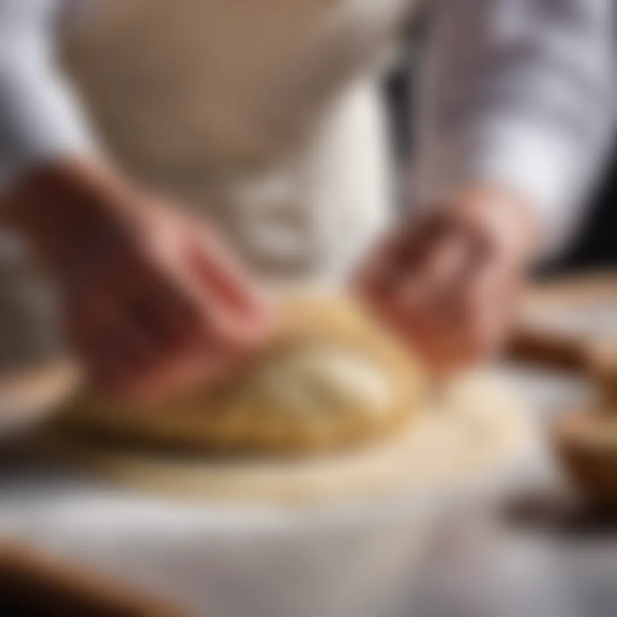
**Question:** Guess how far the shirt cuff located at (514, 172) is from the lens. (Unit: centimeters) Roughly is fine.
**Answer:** About 155 cm

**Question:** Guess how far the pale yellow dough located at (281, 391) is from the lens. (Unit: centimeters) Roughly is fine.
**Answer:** About 139 cm

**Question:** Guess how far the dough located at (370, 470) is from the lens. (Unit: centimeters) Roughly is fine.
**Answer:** About 136 cm

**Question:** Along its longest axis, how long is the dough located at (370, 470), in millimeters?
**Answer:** About 286 mm

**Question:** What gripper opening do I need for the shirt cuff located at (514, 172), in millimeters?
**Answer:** About 112 mm

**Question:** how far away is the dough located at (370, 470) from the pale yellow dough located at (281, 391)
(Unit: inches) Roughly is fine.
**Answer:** About 3 in

